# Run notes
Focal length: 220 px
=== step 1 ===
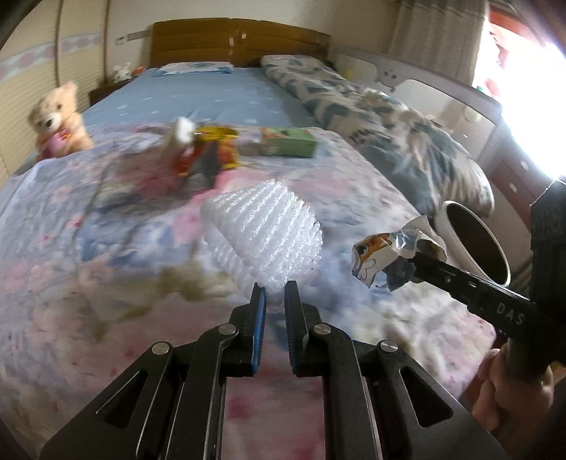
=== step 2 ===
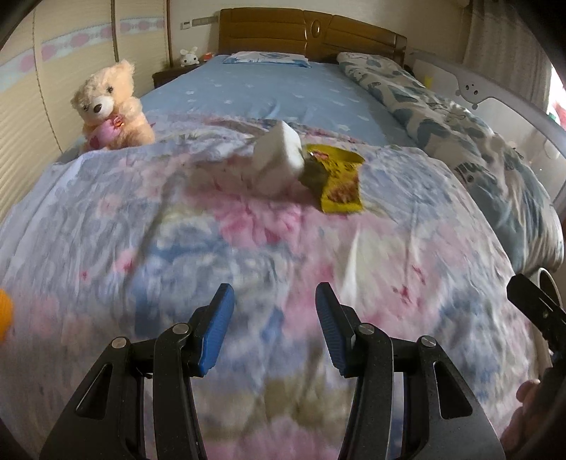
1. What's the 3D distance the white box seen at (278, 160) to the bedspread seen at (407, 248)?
148 millimeters
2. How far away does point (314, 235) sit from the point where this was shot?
188 millimeters
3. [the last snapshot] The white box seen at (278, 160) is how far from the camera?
186 millimeters
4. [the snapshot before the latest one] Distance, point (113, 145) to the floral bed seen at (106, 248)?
263 millimeters
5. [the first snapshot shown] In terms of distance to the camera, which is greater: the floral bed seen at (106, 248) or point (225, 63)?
point (225, 63)
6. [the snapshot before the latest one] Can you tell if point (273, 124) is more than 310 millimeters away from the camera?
yes
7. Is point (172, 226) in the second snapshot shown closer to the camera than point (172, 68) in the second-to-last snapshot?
yes
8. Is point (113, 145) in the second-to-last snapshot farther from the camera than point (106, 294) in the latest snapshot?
yes
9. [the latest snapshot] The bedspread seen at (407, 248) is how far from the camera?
182 millimeters
